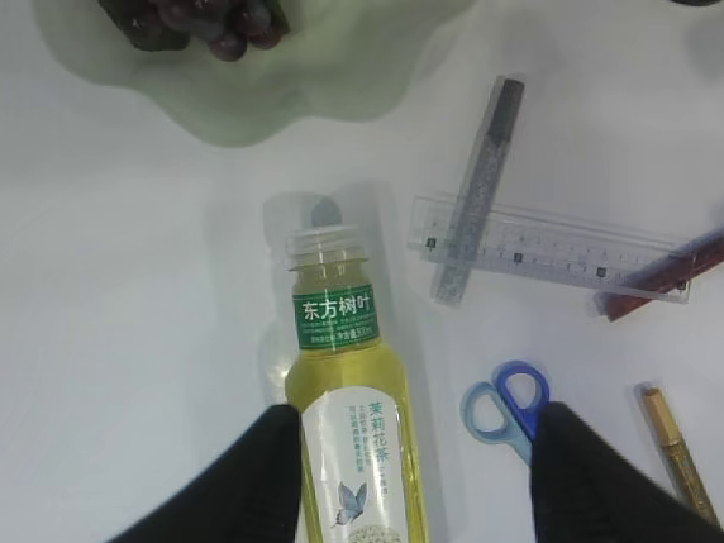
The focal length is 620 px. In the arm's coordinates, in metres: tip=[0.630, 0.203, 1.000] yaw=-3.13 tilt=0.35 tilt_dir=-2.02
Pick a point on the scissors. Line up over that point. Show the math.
Scissors: pixel (519, 430)
Spot straight below the gripper: (351, 330)
Offset right in the image ≈ 0.100 m
Offset up in the image ≈ -0.066 m
Image right, in the arm's axes = (cos(yaw), sin(yaw)) = (cos(-3.13), sin(-3.13)) = (-1.000, -0.012)
Image up, in the arm's axes = (-sin(yaw), cos(yaw)) = (0.012, -1.000)
Move = offset right × image right + offset up × image up = 0.100 × (-1.000, -0.012) + (-0.066) × (0.012, -1.000) = (-0.101, 0.065) m
Goal = tip + move = (0.630, 0.203) + (-0.101, 0.065) = (0.529, 0.268) m
Distance to move = √((-0.101)² + 0.065²) = 0.120 m
Lined up to begin with (within 0.02 m)? 0.120 ≥ 0.02, so no
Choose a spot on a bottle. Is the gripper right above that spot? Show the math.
Bottle: pixel (347, 380)
Spot straight below the gripper: (351, 330)
Offset right in the image ≈ -0.002 m
Offset up in the image ≈ -0.023 m
Image right, in the arm's axes = (cos(yaw), sin(yaw)) = (cos(-3.13), sin(-3.13)) = (-1.000, -0.012)
Image up, in the arm's axes = (-sin(yaw), cos(yaw)) = (0.012, -1.000)
Move = offset right × image right + offset up × image up = -0.002 × (-1.000, -0.012) + (-0.023) × (0.012, -1.000) = (0.002, 0.023) m
Goal = tip + move = (0.630, 0.203) + (0.002, 0.023) = (0.632, 0.226) m
Distance to move = √(0.002² + 0.023²) = 0.023 m
Lined up (within 0.02 m)? 0.023 ≥ 0.02, so no
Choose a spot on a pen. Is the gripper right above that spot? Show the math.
Pen: pixel (679, 458)
Spot straight below the gripper: (351, 330)
Offset right in the image ≈ 0.196 m
Offset up in the image ≈ -0.083 m
Image right, in the arm's axes = (cos(yaw), sin(yaw)) = (cos(-3.13), sin(-3.13)) = (-1.000, -0.012)
Image up, in the arm's axes = (-sin(yaw), cos(yaw)) = (0.012, -1.000)
Move = offset right × image right + offset up × image up = 0.196 × (-1.000, -0.012) + (-0.083) × (0.012, -1.000) = (-0.197, 0.081) m
Goal = tip + move = (0.630, 0.203) + (-0.197, 0.081) = (0.433, 0.284) m
Distance to move = √((-0.197)² + 0.081²) = 0.213 m
Lined up (within 0.02 m)? 0.213 ≥ 0.02, so no
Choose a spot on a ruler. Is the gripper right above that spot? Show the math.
Ruler: pixel (527, 243)
Spot straight below the gripper: (351, 330)
Offset right in the image ≈ 0.105 m
Offset up in the image ≈ 0.043 m
Image right, in the arm's axes = (cos(yaw), sin(yaw)) = (cos(-3.13), sin(-3.13)) = (-1.000, -0.012)
Image up, in the arm's axes = (-sin(yaw), cos(yaw)) = (0.012, -1.000)
Move = offset right × image right + offset up × image up = 0.105 × (-1.000, -0.012) + 0.043 × (0.012, -1.000) = (-0.104, -0.044) m
Goal = tip + move = (0.630, 0.203) + (-0.104, -0.044) = (0.526, 0.159) m
Distance to move = √((-0.104)² + (-0.044)²) = 0.113 m
Lined up (within 0.02 m)? 0.113 ≥ 0.02, so no
